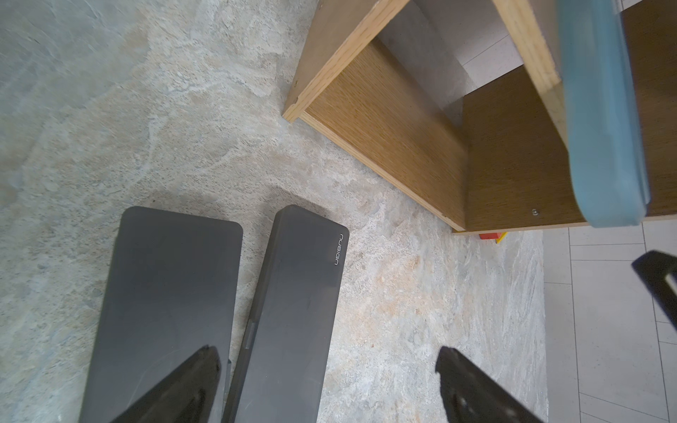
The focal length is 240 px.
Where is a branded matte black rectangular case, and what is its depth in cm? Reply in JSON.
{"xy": [278, 378], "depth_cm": 17.6}
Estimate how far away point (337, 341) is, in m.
0.23
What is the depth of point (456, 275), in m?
0.37
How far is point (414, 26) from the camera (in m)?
0.37
